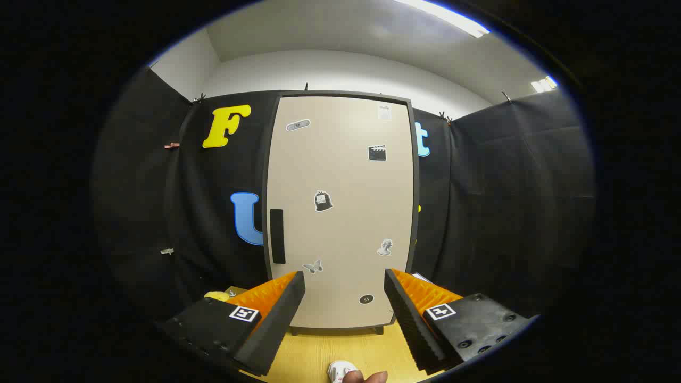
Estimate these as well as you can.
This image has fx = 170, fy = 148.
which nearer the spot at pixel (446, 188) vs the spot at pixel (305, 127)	The spot at pixel (305, 127).
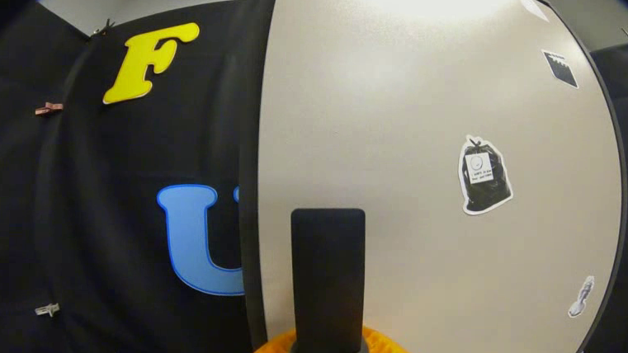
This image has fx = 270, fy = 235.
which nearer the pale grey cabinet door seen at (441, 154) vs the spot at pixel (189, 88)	The pale grey cabinet door seen at (441, 154).
